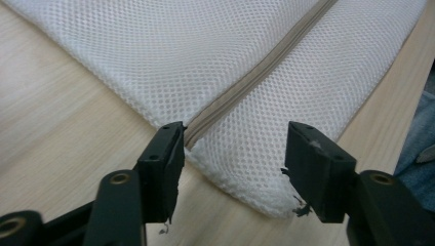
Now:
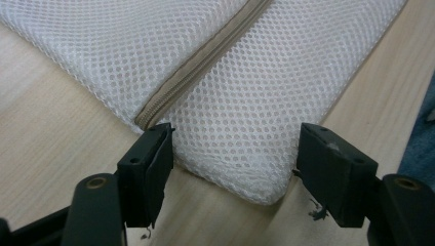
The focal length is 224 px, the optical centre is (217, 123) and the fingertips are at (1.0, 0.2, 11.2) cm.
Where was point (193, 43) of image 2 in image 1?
[227, 81]
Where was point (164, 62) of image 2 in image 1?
[205, 93]
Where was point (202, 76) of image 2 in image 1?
[232, 108]
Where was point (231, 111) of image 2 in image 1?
[252, 140]
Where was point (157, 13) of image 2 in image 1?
[198, 57]
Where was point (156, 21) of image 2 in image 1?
[198, 62]
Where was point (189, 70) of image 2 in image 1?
[223, 101]
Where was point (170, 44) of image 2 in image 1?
[210, 80]
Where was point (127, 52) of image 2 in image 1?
[174, 84]
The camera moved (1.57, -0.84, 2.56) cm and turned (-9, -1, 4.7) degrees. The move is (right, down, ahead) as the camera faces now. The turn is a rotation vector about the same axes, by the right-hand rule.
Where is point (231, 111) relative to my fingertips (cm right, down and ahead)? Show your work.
Match in image 1: (252, 140)
Lens distortion: small
With the camera's turn undone = (252, 140) rotated by (9, 1, -4.7) degrees = (256, 102)
Disparity in x = 256 - 231 = 25 px
Pixels from centre = 256 - 217 = 39 px
Depth = (focal length × move right - pixels from centre × move ahead) / disparity = (224 × 1.57 - 39 × 2.56) / 25 = (351.68 - 99.84) / 25 = 251.84 / 25 = 10.1 cm
Right of the camera = (x - centre x) × depth / focal length = (231 - 217) × 10.1 / 224 = 0.6 cm
Down from the camera = (y - centre y) × depth / focal length = (111 - 123) × 10.1 / 224 = -0.5 cm
From the fingertips = (right, down, depth) - fingertips = (0.6, -0.5, 10.1) - (1.0, 0.2, 11.2) = (-0.4, -0.7, -1.1) cm
Between the fingers? maybe
